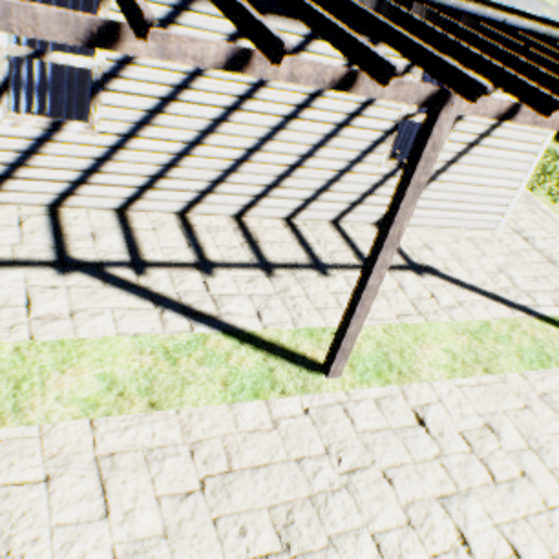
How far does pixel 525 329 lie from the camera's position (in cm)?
795

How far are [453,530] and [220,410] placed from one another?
2294 mm

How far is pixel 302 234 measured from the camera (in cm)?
846

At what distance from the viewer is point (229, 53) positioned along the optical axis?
3.72m

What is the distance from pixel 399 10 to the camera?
20.8ft

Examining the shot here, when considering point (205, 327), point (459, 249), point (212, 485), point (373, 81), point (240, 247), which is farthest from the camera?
point (459, 249)

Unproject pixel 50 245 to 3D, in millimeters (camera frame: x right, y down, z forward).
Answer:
(-2532, -358, 6675)

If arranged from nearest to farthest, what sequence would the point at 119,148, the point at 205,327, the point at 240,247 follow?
the point at 205,327 < the point at 119,148 < the point at 240,247

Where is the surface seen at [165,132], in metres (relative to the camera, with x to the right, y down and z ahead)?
(-1.36, -1.76, 7.26)

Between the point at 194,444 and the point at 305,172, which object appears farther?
the point at 305,172

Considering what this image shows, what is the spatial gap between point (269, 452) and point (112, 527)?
1.45 metres

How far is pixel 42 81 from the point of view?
684cm

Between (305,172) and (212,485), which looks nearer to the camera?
(212,485)

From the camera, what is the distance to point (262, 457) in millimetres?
4976

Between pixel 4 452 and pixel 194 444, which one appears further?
pixel 194 444

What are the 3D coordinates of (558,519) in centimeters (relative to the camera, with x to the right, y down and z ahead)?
(261, 225, 523)

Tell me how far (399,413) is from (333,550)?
1.82 metres

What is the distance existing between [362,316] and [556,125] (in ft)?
7.96

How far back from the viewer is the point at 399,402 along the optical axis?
6.01 metres

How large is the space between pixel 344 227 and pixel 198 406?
4.56 meters

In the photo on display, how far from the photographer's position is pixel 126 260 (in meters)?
6.83

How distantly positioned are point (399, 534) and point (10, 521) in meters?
2.93

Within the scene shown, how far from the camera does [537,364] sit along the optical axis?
731cm
